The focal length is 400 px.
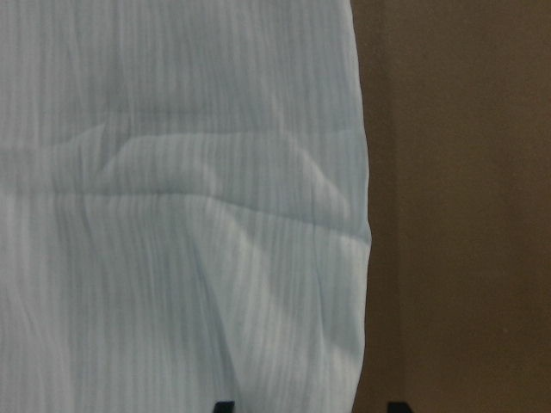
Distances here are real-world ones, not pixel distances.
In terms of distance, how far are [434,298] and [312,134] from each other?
87 mm

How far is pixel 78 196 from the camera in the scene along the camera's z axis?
0.554 ft

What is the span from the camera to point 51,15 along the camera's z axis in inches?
6.85

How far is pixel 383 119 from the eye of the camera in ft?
0.570

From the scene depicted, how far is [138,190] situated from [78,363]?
0.076 m

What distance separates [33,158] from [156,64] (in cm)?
6.6

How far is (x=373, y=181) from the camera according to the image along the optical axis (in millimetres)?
172

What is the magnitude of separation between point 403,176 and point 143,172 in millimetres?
111

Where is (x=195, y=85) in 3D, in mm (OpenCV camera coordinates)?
(-35, -52, 172)

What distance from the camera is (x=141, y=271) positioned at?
167 mm

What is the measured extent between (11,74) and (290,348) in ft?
0.551

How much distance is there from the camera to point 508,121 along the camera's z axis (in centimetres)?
17.3

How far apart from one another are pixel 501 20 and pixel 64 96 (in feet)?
0.641

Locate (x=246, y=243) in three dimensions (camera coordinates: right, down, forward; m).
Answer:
(-0.013, 0.016, 0.167)

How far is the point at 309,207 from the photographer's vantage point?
168 millimetres

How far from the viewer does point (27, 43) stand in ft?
0.569

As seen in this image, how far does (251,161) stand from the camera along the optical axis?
0.170 m

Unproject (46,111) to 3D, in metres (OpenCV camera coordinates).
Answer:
(-0.099, -0.041, 0.171)
